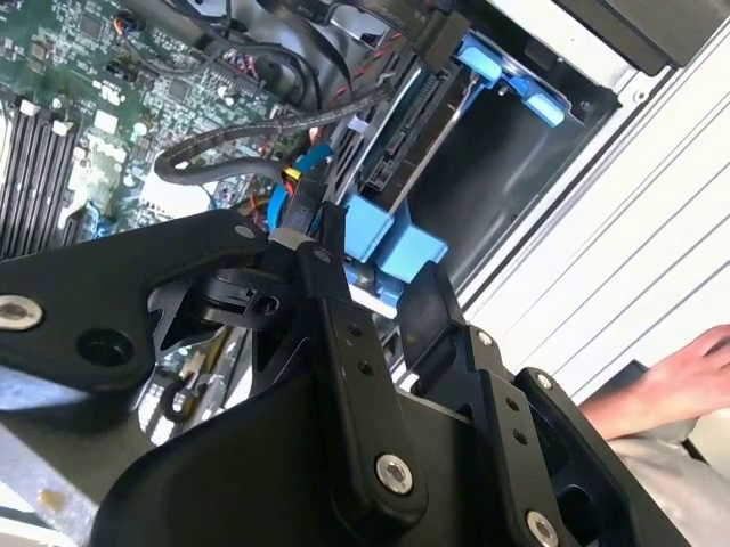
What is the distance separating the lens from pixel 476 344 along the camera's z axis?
11.8 centimetres

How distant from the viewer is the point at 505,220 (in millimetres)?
203

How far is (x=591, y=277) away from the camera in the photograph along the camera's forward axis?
15.24 inches

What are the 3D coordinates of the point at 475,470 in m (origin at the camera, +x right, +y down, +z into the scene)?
(0.021, 0.037, 0.083)

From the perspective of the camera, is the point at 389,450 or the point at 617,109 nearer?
the point at 389,450

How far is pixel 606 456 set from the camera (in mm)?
98

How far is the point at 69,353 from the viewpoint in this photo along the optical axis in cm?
6.2

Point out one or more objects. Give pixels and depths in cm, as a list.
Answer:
- disk (394, 244): 20.7 cm

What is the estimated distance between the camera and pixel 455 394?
11.0cm

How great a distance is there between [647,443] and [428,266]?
2.699 ft

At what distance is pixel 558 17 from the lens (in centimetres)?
14.6

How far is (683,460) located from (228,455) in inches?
36.91

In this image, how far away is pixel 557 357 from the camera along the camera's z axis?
436 millimetres

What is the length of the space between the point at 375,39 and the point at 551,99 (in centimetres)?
9.2

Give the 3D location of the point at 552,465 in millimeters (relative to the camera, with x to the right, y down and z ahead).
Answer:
(43, 44, 102)

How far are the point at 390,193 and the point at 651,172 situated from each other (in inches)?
9.99

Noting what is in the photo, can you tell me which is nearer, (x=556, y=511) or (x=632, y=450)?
(x=556, y=511)

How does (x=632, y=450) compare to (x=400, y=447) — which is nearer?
(x=400, y=447)
